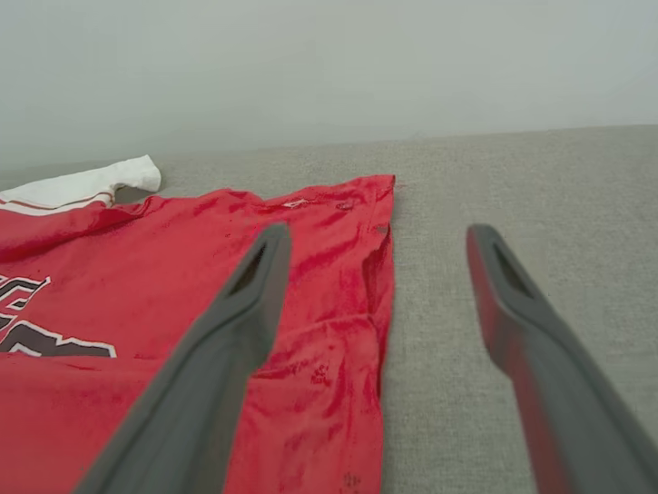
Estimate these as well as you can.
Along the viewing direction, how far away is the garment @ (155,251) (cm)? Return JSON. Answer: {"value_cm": 32.1}
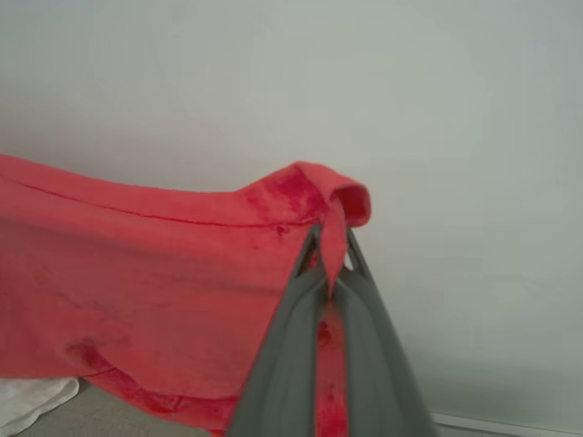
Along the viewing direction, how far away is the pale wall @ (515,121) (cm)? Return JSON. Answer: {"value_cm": 19.0}
